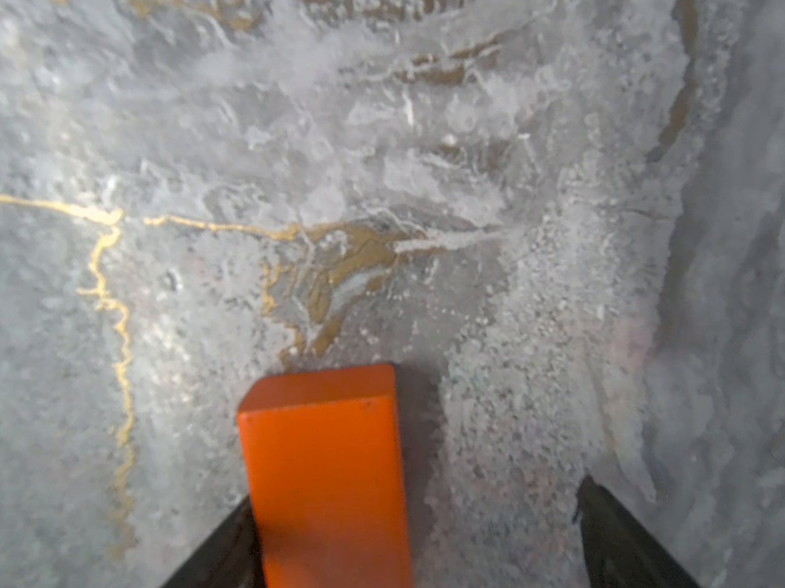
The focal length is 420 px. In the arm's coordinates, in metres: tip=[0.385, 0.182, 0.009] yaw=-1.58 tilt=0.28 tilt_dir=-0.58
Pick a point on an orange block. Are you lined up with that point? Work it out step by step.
Orange block: pixel (327, 492)
Spot straight below the gripper: (432, 508)
Error right in the picture ≈ -0.022 m
Error up in the picture ≈ 0.019 m
Picture right, in the arm's axes = (cos(yaw), sin(yaw)) = (cos(-1.58), sin(-1.58)) = (-0.009, -1.000)
Picture up, in the arm's axes = (-sin(yaw), cos(yaw)) = (1.000, -0.009)
Move = error right × picture right + error up × picture up = -0.022 × (-0.009, -1.000) + 0.019 × (1.000, -0.009) = (0.019, 0.022) m
Goal = tip + move = (0.385, 0.182) + (0.019, 0.022) = (0.404, 0.204) m
Length of the move = √(0.019² + 0.022²) = 0.029 m
Lined up (within 0.02 m)? 0.029 ≥ 0.02, so no
